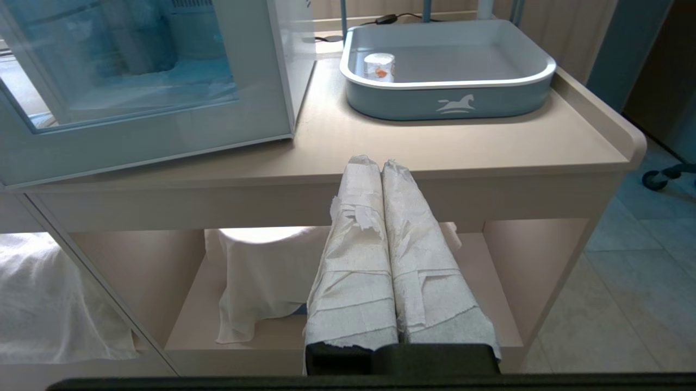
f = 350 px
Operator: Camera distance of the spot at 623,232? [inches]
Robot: around 58.1 inches
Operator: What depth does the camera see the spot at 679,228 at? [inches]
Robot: around 58.1 inches
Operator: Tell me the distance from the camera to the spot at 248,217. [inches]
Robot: around 20.3 inches
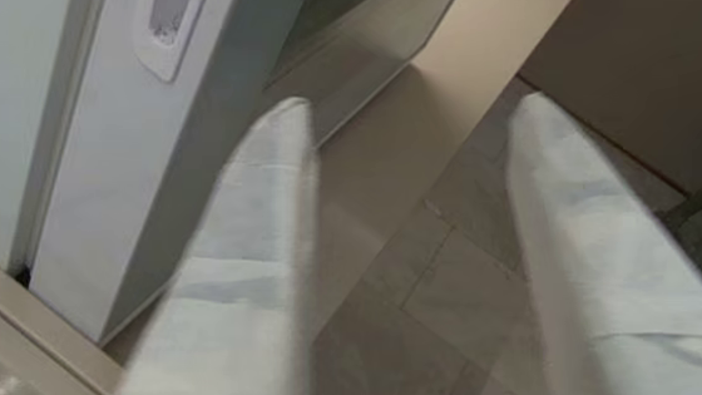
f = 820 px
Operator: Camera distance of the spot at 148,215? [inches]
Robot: around 11.2 inches
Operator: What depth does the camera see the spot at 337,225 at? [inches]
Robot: around 19.5 inches
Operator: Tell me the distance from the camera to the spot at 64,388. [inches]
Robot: around 13.0 inches
